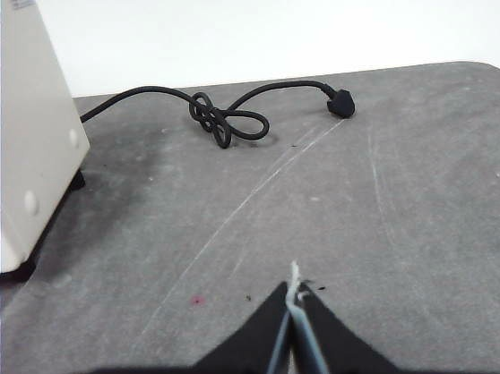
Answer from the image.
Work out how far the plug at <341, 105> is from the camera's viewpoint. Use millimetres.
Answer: 529 millimetres.
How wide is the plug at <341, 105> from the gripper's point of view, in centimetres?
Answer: 3.4 centimetres.
